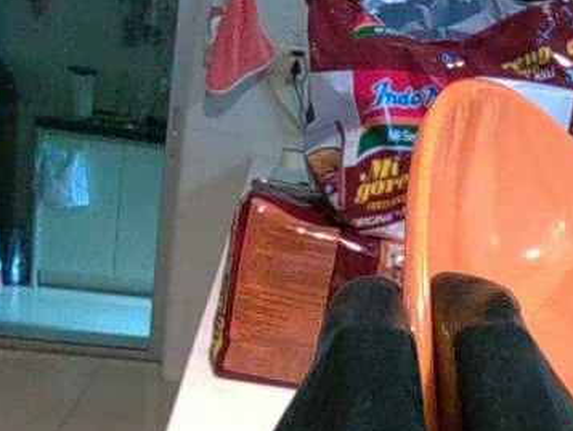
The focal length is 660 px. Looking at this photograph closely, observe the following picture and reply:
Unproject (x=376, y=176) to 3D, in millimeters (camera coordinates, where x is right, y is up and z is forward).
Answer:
(55, 24, 396)

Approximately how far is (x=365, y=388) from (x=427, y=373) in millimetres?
12

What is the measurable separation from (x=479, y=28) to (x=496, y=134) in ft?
0.953

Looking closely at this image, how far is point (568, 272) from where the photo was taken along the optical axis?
18.9 centimetres

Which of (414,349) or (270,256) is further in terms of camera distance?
(270,256)

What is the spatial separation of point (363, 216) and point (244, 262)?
0.260ft

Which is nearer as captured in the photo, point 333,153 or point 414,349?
point 414,349

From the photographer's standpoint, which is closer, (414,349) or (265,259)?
(414,349)

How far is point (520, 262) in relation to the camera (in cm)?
17.1

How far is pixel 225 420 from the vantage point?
379 mm

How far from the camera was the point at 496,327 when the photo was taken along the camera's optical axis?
0.074 m

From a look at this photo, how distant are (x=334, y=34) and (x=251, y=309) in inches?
6.95

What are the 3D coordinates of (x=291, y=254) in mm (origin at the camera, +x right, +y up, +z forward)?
(4, -25, 404)

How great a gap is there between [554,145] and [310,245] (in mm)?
233

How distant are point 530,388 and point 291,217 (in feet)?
1.123

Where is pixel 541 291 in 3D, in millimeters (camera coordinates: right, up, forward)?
(73, -22, 180)

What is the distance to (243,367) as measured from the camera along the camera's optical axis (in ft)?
1.390

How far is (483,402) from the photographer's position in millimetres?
63

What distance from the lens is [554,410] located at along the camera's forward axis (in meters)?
0.062

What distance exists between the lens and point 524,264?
17.2cm

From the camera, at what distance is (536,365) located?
0.068 meters
